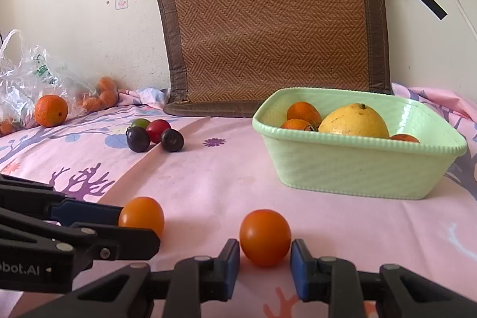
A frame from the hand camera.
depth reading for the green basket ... 0.199 meters
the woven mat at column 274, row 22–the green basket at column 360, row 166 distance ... 0.333 meters
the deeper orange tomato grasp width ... 0.027 meters
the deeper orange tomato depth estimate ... 0.143 meters
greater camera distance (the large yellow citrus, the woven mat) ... the woven mat
